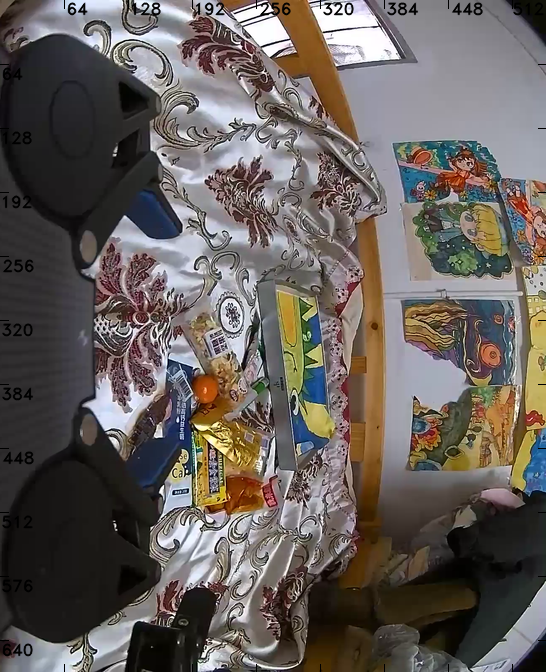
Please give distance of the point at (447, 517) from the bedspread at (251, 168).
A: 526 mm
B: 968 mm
B: 968 mm
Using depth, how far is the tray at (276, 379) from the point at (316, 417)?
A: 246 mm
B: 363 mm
A: 246 mm
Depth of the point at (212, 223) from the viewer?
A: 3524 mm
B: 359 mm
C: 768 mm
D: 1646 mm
B: 359 mm
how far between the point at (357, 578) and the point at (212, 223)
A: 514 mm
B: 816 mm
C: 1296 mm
B: 816 mm
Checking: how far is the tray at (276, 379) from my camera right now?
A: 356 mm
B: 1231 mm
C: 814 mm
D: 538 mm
D: 538 mm
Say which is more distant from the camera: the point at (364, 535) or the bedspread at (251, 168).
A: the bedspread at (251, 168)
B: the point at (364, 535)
B: the point at (364, 535)
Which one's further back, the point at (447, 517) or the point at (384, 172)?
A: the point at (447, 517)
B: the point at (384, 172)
B: the point at (384, 172)
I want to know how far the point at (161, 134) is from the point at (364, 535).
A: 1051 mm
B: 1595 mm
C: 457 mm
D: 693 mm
A: 1051 mm
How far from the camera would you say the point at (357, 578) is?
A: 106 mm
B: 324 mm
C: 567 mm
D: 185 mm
C: 567 mm
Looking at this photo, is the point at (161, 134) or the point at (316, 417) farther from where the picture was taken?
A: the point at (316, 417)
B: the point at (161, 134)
A: the point at (316, 417)
